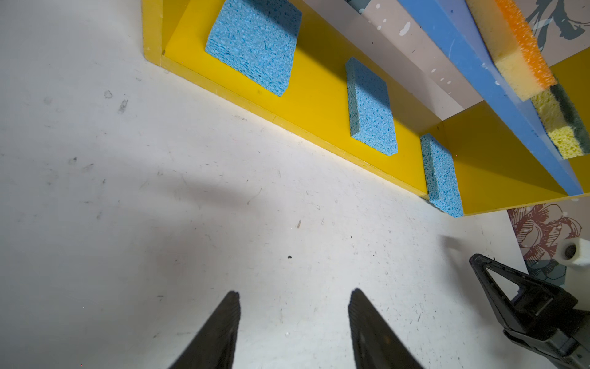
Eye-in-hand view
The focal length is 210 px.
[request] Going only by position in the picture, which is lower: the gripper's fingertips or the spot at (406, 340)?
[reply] the spot at (406, 340)
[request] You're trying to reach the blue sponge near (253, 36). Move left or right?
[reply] left
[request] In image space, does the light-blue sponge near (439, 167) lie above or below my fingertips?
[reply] above
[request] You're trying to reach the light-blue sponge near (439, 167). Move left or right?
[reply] right
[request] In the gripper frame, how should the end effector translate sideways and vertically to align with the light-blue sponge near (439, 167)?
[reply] right: 24 cm, then down: 5 cm
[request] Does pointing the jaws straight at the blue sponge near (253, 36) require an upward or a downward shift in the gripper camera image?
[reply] up
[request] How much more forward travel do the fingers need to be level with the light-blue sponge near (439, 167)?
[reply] about 25 cm
